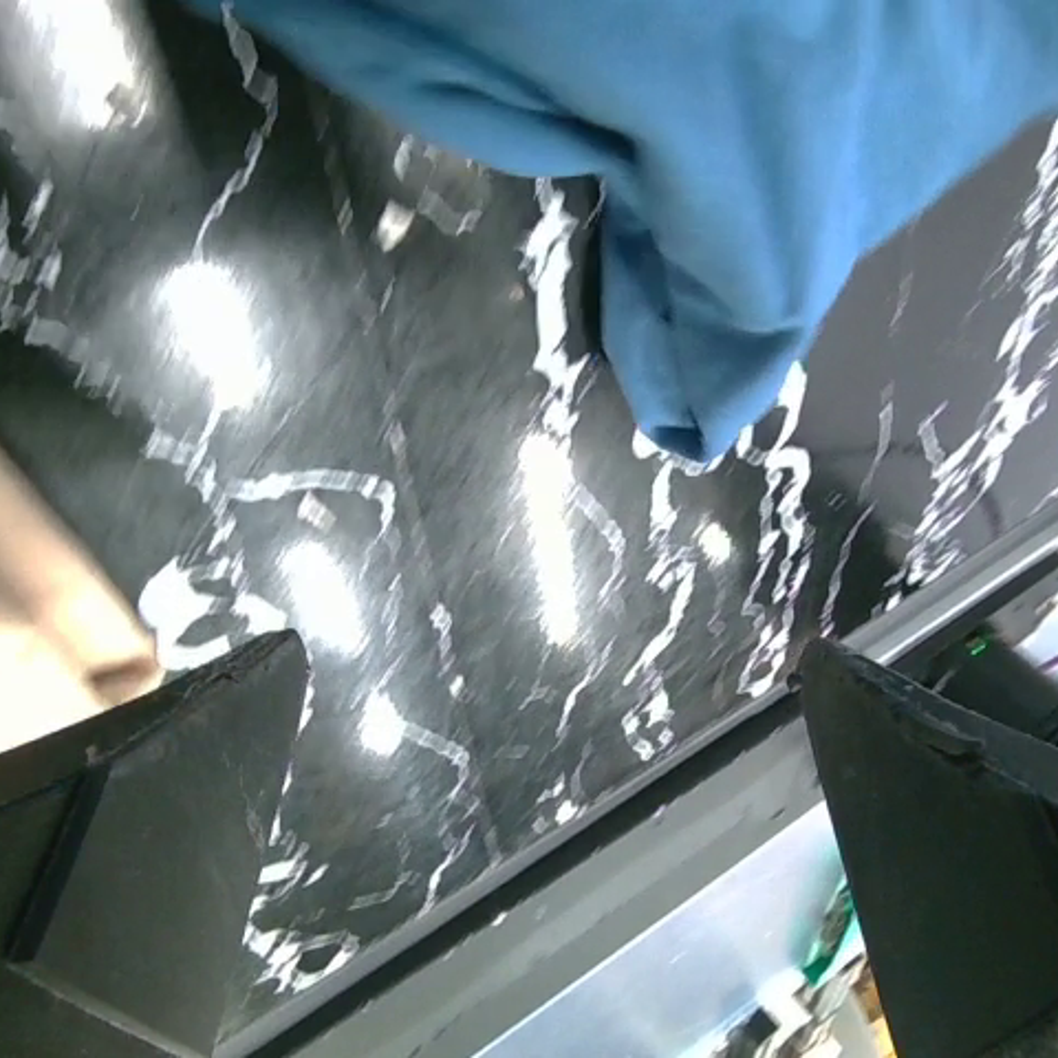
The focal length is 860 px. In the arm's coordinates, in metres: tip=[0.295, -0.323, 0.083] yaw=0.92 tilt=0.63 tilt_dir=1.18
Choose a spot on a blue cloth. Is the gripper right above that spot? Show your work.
Blue cloth: pixel (765, 137)
Spot straight below the gripper: (378, 453)
Gap right in the picture ≈ 0.058 m
Gap up in the picture ≈ 0.069 m
Picture right, in the arm's axes = (cos(yaw), sin(yaw)) = (cos(0.92), sin(0.92)) = (0.606, 0.796)
Picture up, in the arm's axes = (-sin(yaw), cos(yaw)) = (-0.796, 0.606)
Move = gap right × picture right + gap up × picture up = 0.058 × (0.606, 0.796) + 0.069 × (-0.796, 0.606) = (-0.020, 0.088) m
Target = tip + move = (0.295, -0.323) + (-0.020, 0.088) = (0.275, -0.235) m
Distance to move = √((-0.020)² + 0.088²) = 0.090 m
Lined up (within 0.02 m)? 0.090 ≥ 0.02, so no
